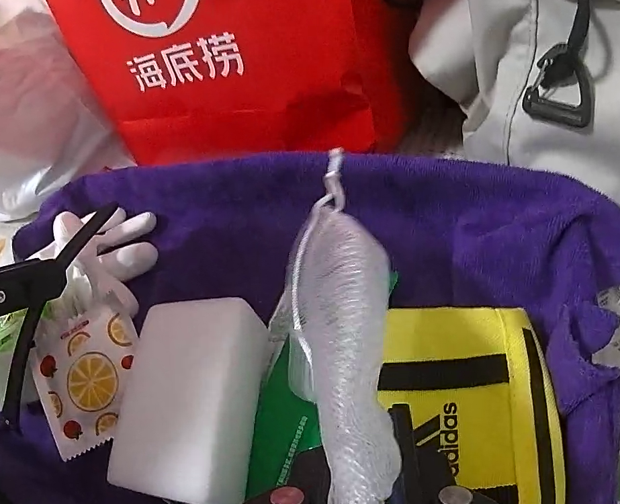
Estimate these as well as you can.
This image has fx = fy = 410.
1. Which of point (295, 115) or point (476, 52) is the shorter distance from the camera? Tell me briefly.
It's point (476, 52).
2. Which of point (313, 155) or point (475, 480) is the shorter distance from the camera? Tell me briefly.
It's point (475, 480).
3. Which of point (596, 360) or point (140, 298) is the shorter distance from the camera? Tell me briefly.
It's point (596, 360).
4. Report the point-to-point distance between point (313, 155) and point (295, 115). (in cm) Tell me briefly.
~3.2 cm
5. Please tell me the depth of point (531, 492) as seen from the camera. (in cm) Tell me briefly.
9.4 cm from the camera.
